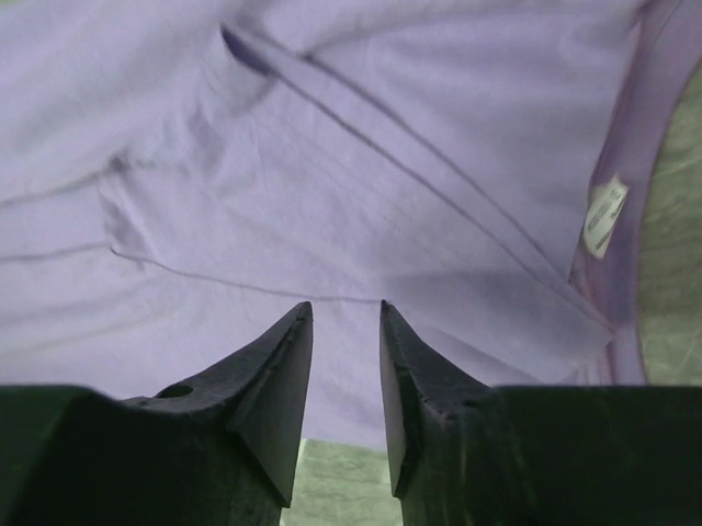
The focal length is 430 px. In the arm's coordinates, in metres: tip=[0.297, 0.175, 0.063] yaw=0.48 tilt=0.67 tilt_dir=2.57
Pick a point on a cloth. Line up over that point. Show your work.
Cloth: pixel (328, 164)
Going straight down, the gripper lands at: (388, 271)
Gap right in the image ≈ -0.027 m
Gap up in the image ≈ 0.046 m
Image right, in the arm's axes = (cos(yaw), sin(yaw)) = (cos(0.48), sin(0.48)) = (0.887, 0.462)
Image up, in the arm's axes = (-sin(yaw), cos(yaw)) = (-0.462, 0.887)
Move = gap right * image right + gap up * image up = -0.027 * (0.887, 0.462) + 0.046 * (-0.462, 0.887) = (-0.045, 0.028) m
Goal = tip + move = (0.297, 0.175) + (-0.045, 0.028) = (0.252, 0.203) m
Length of the move = sqrt((-0.045)^2 + 0.028^2) = 0.053 m
Lined up before moving (within 0.02 m)? 0.053 >= 0.02, so no
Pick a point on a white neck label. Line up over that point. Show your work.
White neck label: pixel (603, 216)
Going straight down, the gripper lands at: (388, 271)
Gap right in the image ≈ 0.081 m
Gap up in the image ≈ 0.030 m
Image right, in the arm's axes = (cos(yaw), sin(yaw)) = (cos(0.48), sin(0.48)) = (0.887, 0.462)
Image up, in the arm's axes = (-sin(yaw), cos(yaw)) = (-0.462, 0.887)
Move = gap right * image right + gap up * image up = 0.081 * (0.887, 0.462) + 0.030 * (-0.462, 0.887) = (0.058, 0.064) m
Goal = tip + move = (0.297, 0.175) + (0.058, 0.064) = (0.355, 0.239) m
Length of the move = sqrt(0.058^2 + 0.064^2) = 0.086 m
Lined up before moving (within 0.02 m)? 0.086 >= 0.02, so no
